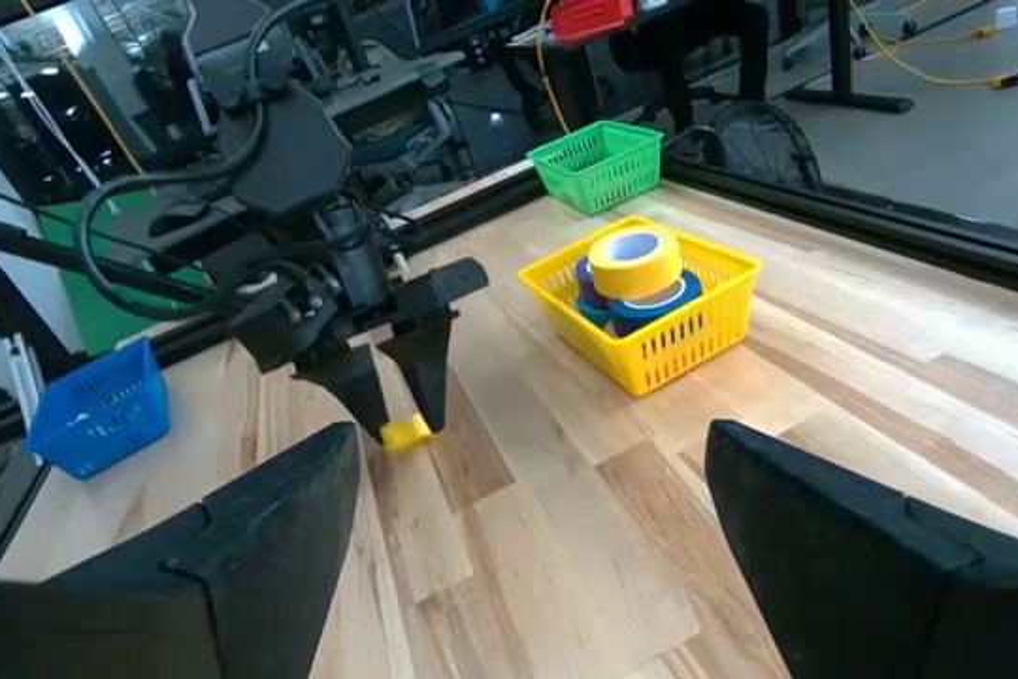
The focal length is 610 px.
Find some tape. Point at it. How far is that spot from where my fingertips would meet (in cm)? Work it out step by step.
Where the fingertips would meet: pixel (541, 444), depth ≈ 10.9 cm
Tape: pixel (634, 255), depth ≈ 42.2 cm
Forward = object depth - fingertip depth = 42.2 - 10.9 = 31.3 cm
Right of the fingertips ≈ 9.4 cm
Down from the fingertips ≈ -7.7 cm
Straight-line distance = sqrt(forward^2 + right^2 + down^2) = sqrt(31.3^2 + 9.4^2 + (-7.7)^2) = 33.6 cm
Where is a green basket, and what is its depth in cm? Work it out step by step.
Location: (592, 187)
Opposite edges: (548, 188), (660, 140)
Size in the image = sqrt((660 - 548)^2 + (188 - 140)^2) = 122 px
Physical size ≈ 14.3 cm
Depth = focal length * physical size / size in the image = 610 * 14.3 / 122 = 71.5 cm
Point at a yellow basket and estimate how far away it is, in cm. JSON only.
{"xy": [685, 338], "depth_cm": 38.5}
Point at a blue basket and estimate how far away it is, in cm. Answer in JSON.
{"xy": [102, 412], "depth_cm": 55.6}
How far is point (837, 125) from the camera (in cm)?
279.3
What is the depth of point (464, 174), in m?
3.58
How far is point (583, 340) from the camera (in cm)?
43.2
